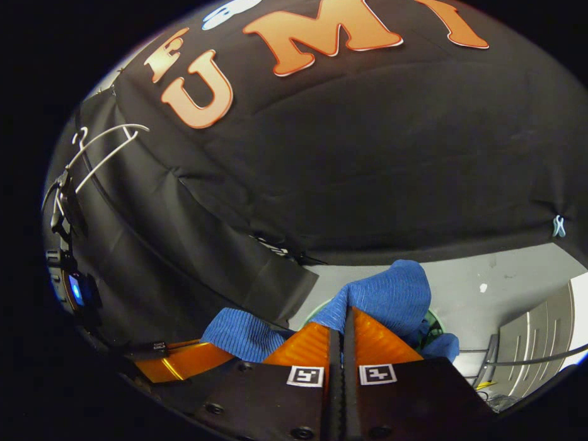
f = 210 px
Q1. Which has the larger distance to the camera, the spot at x=317, y=350 or the pale grey floor @ x=500, y=290?
A1. the pale grey floor @ x=500, y=290

Q2. what depth is the spot at x=199, y=249 at
A2. ~90.4cm

Q3. So how far away from us is the spot at x=359, y=344 in this picture?
A3. ~8.5cm

Q4. Between the spot at x=433, y=177 and the spot at x=260, y=195, what's closest to the camera?
A4. the spot at x=433, y=177

